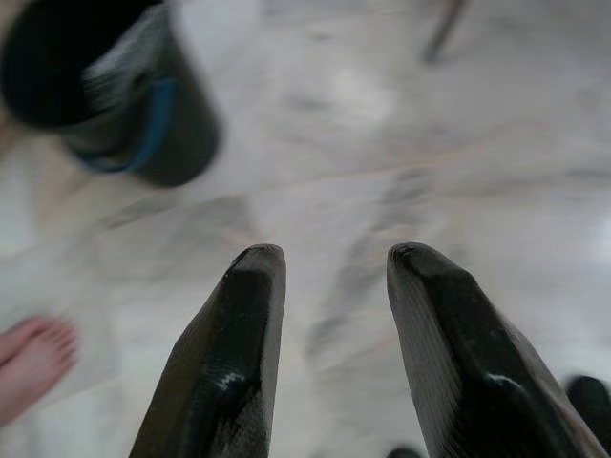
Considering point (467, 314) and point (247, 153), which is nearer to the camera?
point (467, 314)

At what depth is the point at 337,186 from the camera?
0.779m

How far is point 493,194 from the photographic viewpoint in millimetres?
767

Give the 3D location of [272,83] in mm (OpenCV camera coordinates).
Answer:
(-81, -320, 874)

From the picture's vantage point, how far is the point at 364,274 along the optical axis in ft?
2.323

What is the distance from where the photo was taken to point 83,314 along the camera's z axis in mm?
786

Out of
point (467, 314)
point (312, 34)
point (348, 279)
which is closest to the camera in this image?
point (467, 314)

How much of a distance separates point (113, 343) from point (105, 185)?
34.8 centimetres

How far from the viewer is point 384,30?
87.1 cm

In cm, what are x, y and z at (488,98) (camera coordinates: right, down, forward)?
(37.1, -26.4, 80.6)

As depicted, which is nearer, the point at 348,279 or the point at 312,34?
the point at 348,279

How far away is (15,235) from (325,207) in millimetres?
700

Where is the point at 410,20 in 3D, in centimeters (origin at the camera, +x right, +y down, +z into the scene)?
(22.8, -46.0, 86.8)

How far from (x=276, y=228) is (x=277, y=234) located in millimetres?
12

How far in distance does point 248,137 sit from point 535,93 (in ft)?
1.975

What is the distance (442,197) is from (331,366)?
38.5cm

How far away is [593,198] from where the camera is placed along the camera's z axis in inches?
30.00

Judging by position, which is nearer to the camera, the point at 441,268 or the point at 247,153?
the point at 441,268

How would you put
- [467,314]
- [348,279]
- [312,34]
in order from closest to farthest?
1. [467,314]
2. [348,279]
3. [312,34]

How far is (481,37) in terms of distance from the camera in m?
0.839

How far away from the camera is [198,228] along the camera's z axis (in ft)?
2.645

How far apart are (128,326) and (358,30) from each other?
2.629ft

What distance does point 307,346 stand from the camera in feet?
2.174
